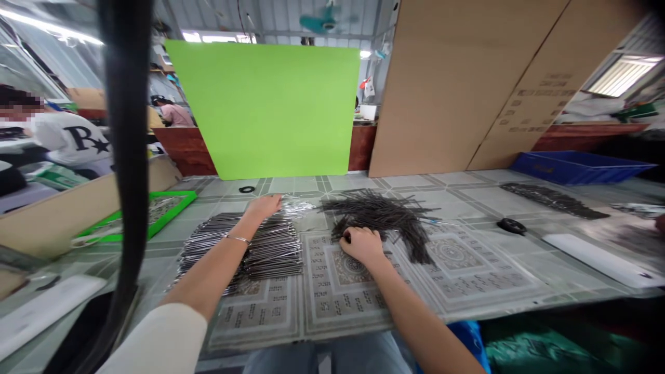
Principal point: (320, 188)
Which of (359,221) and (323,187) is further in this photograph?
(323,187)

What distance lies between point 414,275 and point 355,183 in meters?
0.491

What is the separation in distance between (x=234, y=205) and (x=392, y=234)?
0.536 m

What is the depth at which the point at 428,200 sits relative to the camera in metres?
0.639

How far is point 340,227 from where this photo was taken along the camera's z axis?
47.7cm

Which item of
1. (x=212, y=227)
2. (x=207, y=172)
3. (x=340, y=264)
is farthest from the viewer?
(x=207, y=172)

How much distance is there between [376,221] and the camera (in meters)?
0.470

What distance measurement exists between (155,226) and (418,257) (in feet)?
2.316

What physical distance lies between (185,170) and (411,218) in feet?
3.304

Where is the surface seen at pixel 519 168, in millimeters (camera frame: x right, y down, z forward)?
(1207, -160, 989)

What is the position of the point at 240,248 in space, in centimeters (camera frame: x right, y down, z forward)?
(-15.1, 15.1, 30.4)

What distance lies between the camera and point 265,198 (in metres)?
0.450

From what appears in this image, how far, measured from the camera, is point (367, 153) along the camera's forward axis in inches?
32.27

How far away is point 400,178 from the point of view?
0.834 metres

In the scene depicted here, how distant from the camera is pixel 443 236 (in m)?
0.459

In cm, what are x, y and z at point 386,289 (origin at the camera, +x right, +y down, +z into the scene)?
(11.6, 24.2, 29.1)

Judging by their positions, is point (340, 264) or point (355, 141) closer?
point (340, 264)

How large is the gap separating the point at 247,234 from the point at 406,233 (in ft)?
1.352

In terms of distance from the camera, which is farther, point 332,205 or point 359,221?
point 332,205

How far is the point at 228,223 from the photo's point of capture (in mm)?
463

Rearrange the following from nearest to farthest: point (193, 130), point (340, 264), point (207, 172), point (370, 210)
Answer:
point (340, 264) → point (370, 210) → point (193, 130) → point (207, 172)

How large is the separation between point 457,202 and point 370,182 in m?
0.348

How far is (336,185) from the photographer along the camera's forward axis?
73.6 centimetres
